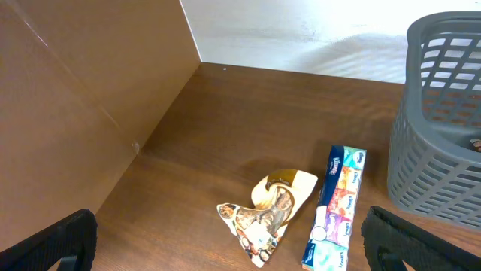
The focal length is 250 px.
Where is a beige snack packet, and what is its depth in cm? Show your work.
Location: (281, 192)
Endpoints: (237, 237), (316, 181)
Size in the image = √((316 − 237)² + (237 − 181)²) = 97 px
Actual size ≈ 19.9 cm
Depth = focal length × actual size ÷ size in the image = 250 × 19.9 ÷ 97 = 51.3 cm
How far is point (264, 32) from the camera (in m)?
0.73
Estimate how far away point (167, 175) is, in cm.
65.0
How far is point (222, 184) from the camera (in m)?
0.61
